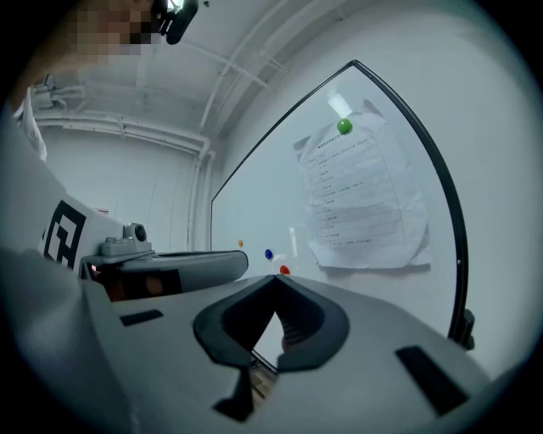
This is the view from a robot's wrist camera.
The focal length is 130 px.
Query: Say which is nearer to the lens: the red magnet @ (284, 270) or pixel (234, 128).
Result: the red magnet @ (284, 270)
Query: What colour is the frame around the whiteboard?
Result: Black
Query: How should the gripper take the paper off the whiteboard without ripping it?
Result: Hold the sheet lightly and remove whatever is pinning it before pulling it away.
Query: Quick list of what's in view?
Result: Whiteboard, paper sheet, coloured magnets, gripper, ceiling pipes
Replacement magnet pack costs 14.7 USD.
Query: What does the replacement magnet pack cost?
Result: The replacement magnet pack costs 14.7 USD.
